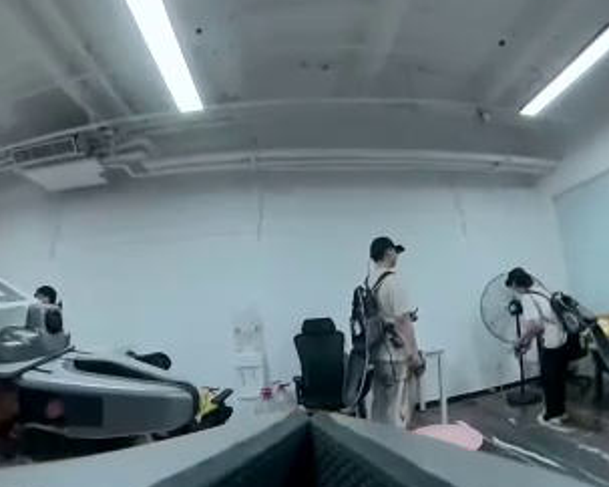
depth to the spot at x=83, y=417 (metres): 0.12
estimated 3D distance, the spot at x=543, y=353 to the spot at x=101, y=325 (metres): 4.37
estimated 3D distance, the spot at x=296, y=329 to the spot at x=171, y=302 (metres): 1.35
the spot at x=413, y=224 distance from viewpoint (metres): 3.36
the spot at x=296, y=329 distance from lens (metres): 3.02
